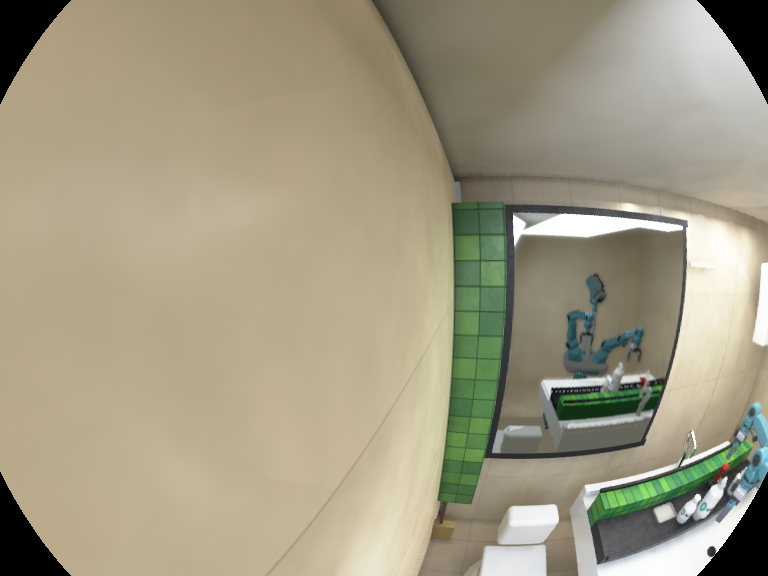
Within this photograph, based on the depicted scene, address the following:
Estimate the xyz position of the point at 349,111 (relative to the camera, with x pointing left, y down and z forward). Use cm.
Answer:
(2.8, -14.2, 17.2)

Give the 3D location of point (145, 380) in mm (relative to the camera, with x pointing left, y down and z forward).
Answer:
(75, 29, 52)

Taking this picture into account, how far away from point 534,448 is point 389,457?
1359 mm

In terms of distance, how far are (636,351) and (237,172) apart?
5.229 feet

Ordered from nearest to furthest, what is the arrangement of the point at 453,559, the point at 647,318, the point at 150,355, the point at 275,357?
the point at 150,355, the point at 275,357, the point at 647,318, the point at 453,559

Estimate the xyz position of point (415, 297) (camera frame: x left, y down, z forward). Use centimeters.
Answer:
(-4.6, 1.4, 37.5)

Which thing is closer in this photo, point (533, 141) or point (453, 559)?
point (533, 141)

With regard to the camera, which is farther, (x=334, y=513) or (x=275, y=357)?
(x=334, y=513)

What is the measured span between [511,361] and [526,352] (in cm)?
8.5

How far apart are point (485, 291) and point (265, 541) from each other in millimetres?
986

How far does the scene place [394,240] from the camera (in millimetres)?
280

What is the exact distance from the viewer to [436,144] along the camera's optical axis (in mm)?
631

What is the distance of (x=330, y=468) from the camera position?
15.1 centimetres

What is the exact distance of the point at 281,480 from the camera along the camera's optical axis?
104 millimetres

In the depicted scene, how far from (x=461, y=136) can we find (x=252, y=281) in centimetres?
80.0

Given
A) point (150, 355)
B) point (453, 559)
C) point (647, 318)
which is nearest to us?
point (150, 355)

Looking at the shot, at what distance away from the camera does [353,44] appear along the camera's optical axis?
165 mm

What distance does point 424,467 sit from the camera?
54.6 cm

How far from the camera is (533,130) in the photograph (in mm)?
566

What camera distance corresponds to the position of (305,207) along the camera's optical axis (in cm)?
13.3

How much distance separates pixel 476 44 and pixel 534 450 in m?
1.715

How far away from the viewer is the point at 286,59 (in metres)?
0.098

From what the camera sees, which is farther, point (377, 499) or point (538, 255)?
point (538, 255)
